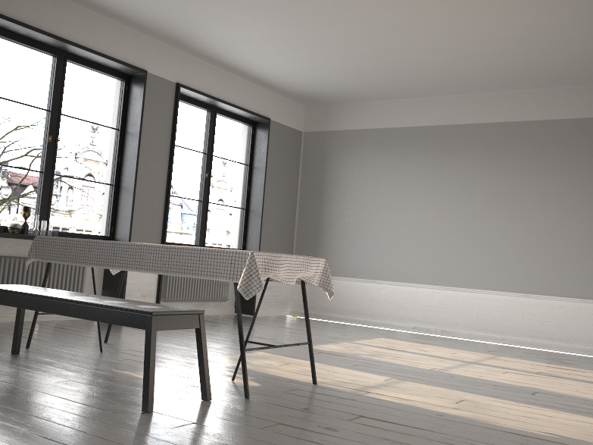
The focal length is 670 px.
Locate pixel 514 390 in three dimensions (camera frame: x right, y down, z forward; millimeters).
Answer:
(1473, 1135, 4629)

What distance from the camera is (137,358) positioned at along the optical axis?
15.2 feet

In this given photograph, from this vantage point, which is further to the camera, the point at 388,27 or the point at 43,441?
the point at 388,27

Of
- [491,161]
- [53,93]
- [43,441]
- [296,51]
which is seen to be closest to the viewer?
[43,441]

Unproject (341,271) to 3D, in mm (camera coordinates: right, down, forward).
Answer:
(603, 654, 9129)

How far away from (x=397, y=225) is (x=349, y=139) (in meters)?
1.40

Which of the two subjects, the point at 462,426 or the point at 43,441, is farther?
the point at 462,426

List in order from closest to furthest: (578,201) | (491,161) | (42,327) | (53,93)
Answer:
(42,327)
(53,93)
(578,201)
(491,161)

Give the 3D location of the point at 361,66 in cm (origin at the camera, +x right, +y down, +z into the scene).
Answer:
(73, -176, 754)

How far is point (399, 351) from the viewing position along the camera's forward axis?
6.33 meters

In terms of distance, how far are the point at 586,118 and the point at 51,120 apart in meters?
5.77

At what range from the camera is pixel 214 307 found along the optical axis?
8.55 m

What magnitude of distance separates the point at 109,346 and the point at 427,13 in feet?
12.6

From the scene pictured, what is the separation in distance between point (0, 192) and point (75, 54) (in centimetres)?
3641

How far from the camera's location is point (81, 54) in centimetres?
641

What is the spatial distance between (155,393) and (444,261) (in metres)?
5.49

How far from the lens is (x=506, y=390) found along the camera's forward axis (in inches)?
182

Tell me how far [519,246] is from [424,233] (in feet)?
3.84

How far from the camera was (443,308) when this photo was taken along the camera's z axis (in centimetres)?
832

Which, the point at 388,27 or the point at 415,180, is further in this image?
the point at 415,180

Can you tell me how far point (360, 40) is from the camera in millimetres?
6676

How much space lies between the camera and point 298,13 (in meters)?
6.05

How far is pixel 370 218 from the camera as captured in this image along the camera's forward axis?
8962 millimetres
